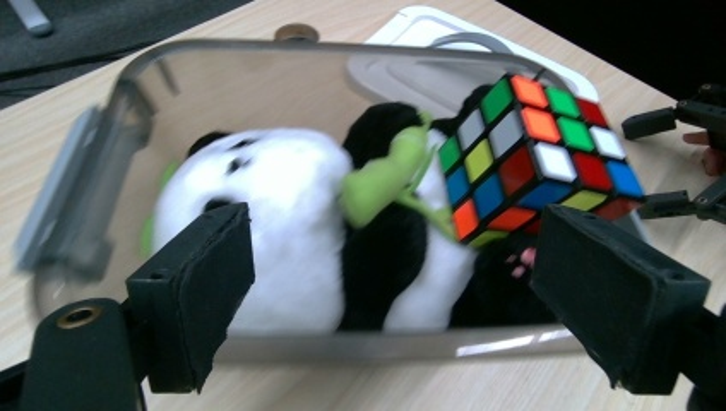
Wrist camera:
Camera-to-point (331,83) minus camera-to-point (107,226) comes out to 0.064 meters.
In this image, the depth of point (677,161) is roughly 0.363 meters.
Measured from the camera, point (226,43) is 0.199 meters away.
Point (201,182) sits 0.174 meters from the camera.
